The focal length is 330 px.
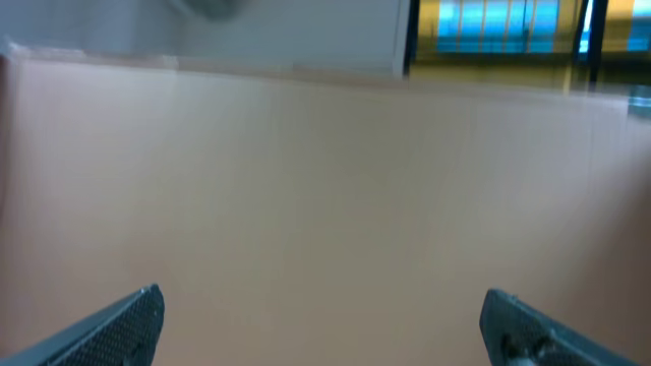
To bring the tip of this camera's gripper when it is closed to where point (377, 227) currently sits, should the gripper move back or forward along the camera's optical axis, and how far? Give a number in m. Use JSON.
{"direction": "forward", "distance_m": 0.578}

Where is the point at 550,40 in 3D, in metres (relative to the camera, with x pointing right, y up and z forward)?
(1.448, 0.899, 2.071)

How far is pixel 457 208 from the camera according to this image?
64.4 cm

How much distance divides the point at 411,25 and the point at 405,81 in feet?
6.101

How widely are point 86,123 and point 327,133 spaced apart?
61.4 cm

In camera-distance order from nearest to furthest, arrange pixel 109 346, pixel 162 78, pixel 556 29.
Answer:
pixel 109 346, pixel 162 78, pixel 556 29

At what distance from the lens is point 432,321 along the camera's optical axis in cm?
64.4

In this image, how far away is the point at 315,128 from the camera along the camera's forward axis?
710 mm

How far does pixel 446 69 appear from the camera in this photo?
2208 mm

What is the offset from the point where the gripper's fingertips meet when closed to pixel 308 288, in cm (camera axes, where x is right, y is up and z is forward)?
(-2.9, -18.9, 59.9)

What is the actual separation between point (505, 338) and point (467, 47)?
8.119ft

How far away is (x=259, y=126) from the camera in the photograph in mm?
735

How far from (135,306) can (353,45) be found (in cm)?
249.5

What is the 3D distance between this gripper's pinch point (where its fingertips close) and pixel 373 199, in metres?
0.592

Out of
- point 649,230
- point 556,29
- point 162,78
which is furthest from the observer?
point 556,29

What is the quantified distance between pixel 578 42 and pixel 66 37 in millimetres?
3385

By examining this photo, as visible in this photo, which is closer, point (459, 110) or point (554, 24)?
point (459, 110)

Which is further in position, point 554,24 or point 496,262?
point 554,24

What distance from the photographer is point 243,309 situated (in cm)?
72.1

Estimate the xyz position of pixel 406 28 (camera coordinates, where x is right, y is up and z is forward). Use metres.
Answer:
(0.580, 1.057, 2.270)

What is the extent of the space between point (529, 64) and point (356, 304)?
2150 millimetres

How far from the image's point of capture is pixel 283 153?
72.1cm

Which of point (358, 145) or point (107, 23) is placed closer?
point (358, 145)

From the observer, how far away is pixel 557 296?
1.983 feet

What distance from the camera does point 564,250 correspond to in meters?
0.605

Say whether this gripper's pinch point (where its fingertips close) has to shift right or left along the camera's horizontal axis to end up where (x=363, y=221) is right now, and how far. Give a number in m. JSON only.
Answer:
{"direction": "right", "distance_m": 0.085}

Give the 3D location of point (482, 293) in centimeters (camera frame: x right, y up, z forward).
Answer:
(30.7, -21.4, 62.8)
